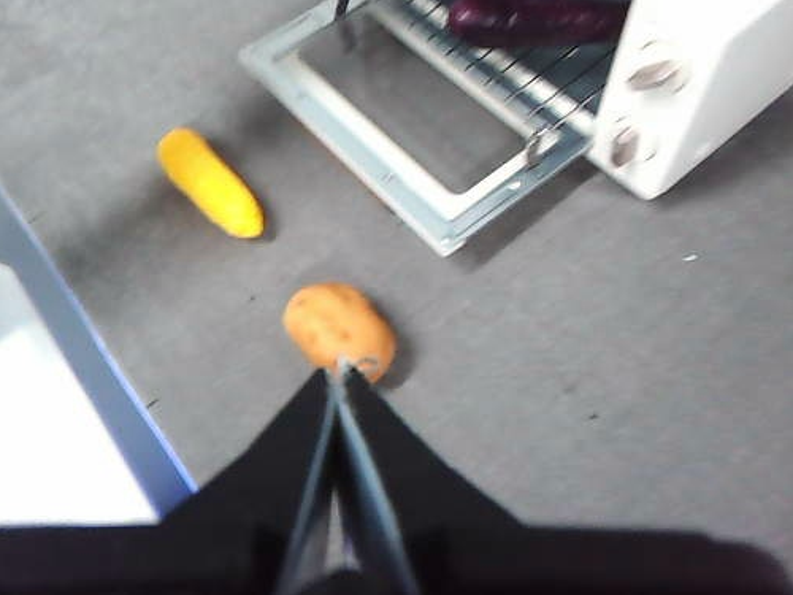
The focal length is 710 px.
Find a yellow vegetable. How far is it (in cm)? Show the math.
Position in the image: (187, 157)
Opposite edges: (193, 202), (231, 168)
Span in pixels = sqrt((231 - 193)^2 + (202 - 168)^2) = 51 px
True span: about 4.4 cm
Depth = focal length * true span / span in pixels = 710 * 4.4 / 51 = 61.3 cm
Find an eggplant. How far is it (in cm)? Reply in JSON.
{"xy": [487, 18], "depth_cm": 55.2}
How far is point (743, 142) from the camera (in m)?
0.620
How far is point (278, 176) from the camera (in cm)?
65.7
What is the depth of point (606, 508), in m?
0.486
